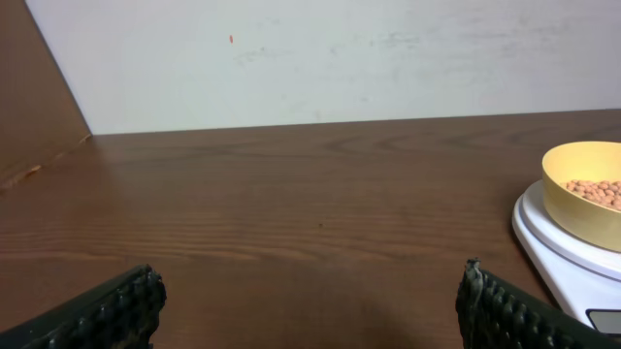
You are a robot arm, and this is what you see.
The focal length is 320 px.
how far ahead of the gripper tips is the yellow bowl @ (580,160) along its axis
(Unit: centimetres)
21.2 cm.
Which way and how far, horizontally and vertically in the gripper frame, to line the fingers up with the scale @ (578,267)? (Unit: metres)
0.222 m to the right and 0.110 m down.
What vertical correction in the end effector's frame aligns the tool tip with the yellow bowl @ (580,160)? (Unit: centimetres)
5.0 cm down.
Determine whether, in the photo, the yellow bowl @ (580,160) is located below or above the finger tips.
Above.
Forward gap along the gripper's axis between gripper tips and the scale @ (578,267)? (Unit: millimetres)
128 mm.
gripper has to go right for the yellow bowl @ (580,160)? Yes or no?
Yes.
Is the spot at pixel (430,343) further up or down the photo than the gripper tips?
Down.
